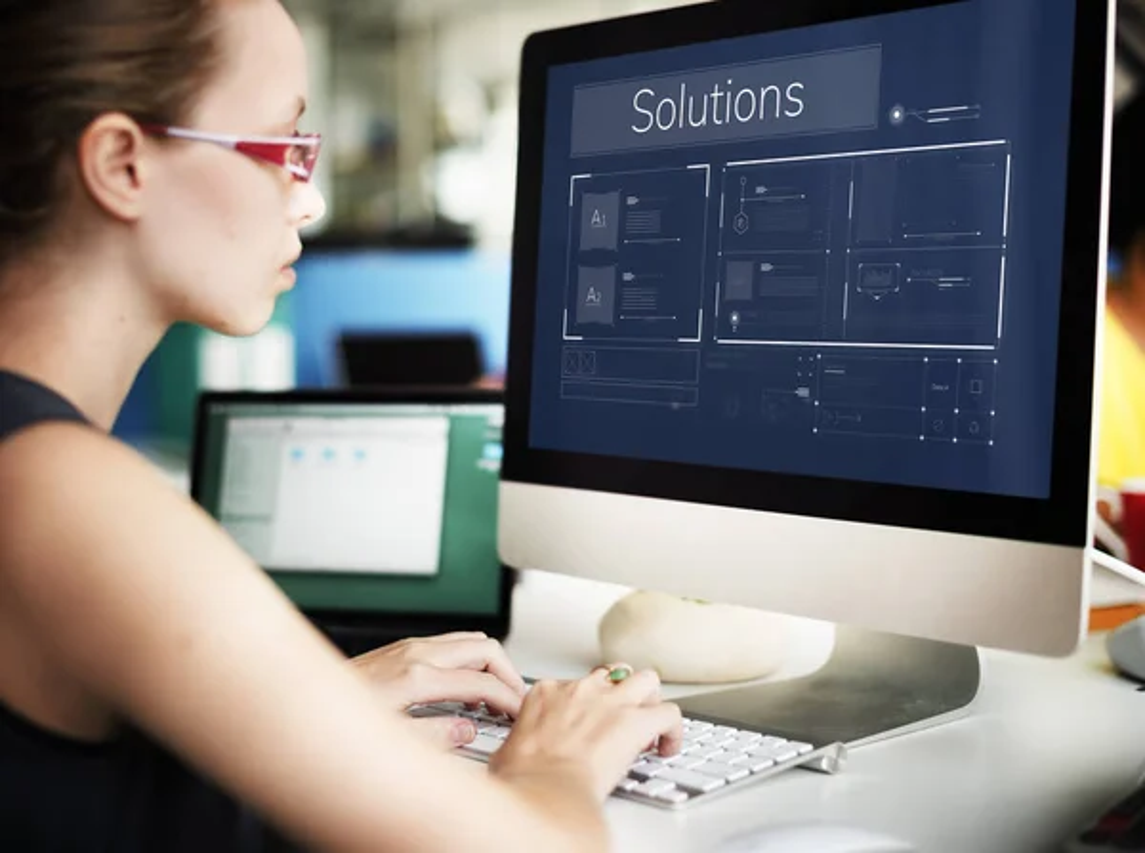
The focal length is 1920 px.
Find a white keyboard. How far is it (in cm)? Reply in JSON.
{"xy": [682, 771], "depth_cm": 113.5}
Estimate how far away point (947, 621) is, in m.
1.20
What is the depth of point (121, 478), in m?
0.96
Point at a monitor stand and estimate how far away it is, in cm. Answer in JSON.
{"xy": [857, 691], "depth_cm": 133.7}
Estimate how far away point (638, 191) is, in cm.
136.3
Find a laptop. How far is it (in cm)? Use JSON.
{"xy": [363, 506], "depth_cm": 160.7}
